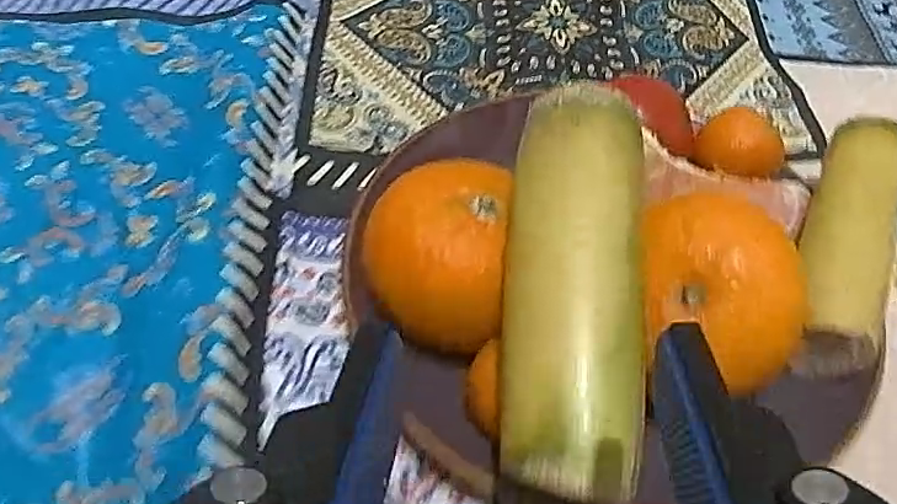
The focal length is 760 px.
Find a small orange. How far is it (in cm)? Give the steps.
Position in the image: (432, 244)
Endpoints: (425, 346), (441, 160)
Apparent span = √((441 - 425)² + (346 - 160)²) = 187 px
Actual span ≈ 5.7 cm
Depth = focal length × actual span / apparent span = 760 × 5.7 / 187 = 23.2 cm
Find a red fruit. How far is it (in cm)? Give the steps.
Position in the image: (665, 100)
Endpoints: (631, 73), (693, 145)
Apparent span = √((693 - 631)² + (145 - 73)²) = 95 px
Actual span ≈ 3.7 cm
Depth = focal length × actual span / apparent span = 760 × 3.7 / 95 = 29.6 cm
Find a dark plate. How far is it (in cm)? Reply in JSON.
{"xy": [822, 411], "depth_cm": 22.8}
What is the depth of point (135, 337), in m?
0.219
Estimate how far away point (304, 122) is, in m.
0.304
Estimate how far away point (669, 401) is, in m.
0.102
